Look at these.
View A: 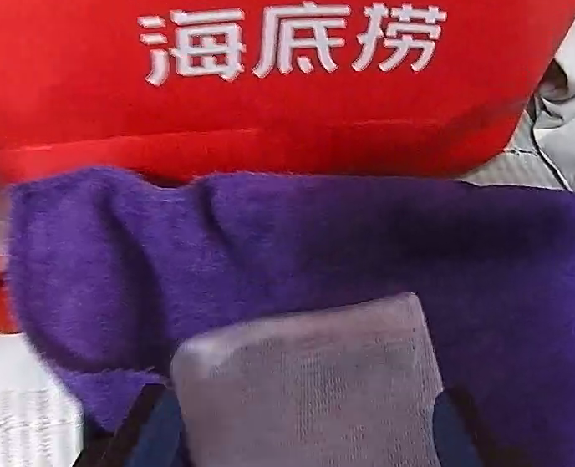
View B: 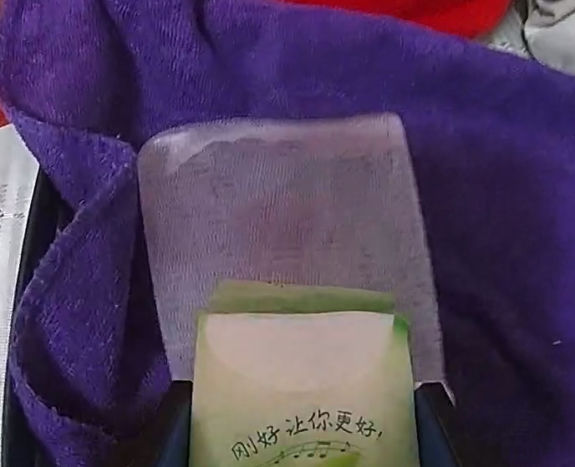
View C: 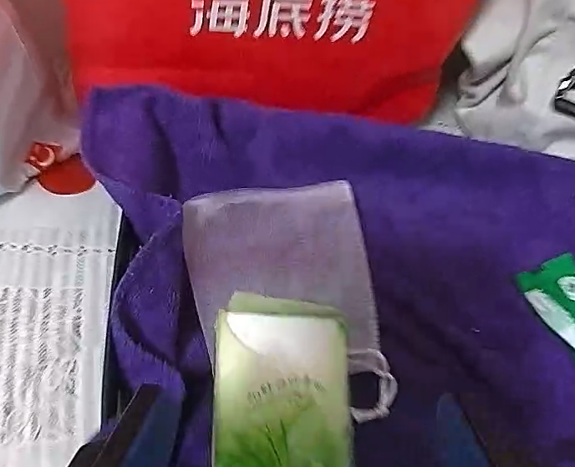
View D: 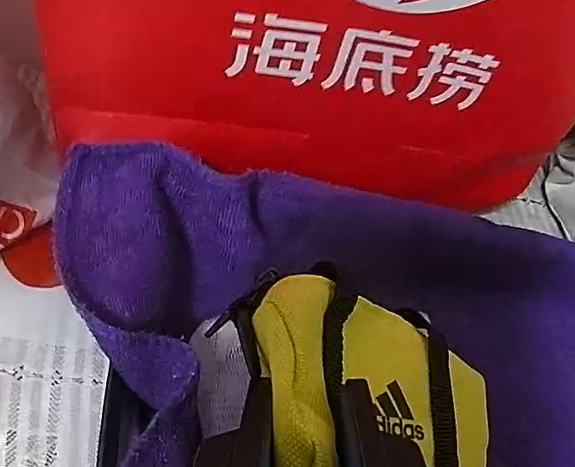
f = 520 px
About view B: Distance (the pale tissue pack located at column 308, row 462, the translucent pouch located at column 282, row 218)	0.081 m
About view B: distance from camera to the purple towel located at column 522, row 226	0.197 m
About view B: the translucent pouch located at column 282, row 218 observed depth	0.160 m
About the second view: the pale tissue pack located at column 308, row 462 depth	0.098 m
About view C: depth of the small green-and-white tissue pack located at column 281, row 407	0.186 m
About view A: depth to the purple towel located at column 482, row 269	0.210 m
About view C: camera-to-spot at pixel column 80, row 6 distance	0.228 m
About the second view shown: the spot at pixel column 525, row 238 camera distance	0.195 m
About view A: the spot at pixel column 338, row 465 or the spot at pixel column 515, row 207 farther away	the spot at pixel column 515, row 207
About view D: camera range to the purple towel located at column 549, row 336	0.228 m
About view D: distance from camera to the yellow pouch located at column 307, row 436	0.100 m
